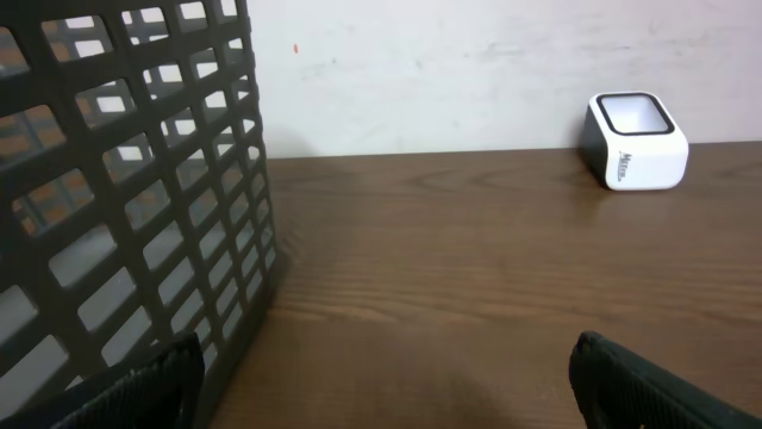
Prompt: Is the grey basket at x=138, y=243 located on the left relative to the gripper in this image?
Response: Yes

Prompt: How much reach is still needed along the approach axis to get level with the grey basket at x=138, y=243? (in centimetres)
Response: 6.9 centimetres

